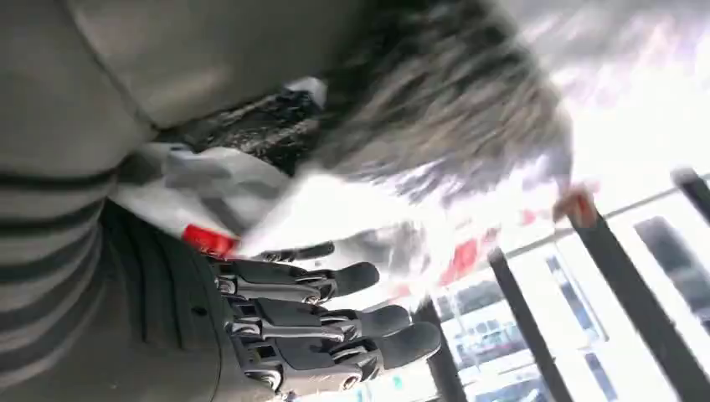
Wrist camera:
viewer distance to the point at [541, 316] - 230 cm
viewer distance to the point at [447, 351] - 243 cm
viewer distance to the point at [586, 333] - 219 cm
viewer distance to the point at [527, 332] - 229 cm
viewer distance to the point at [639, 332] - 209 cm
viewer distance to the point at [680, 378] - 196 cm
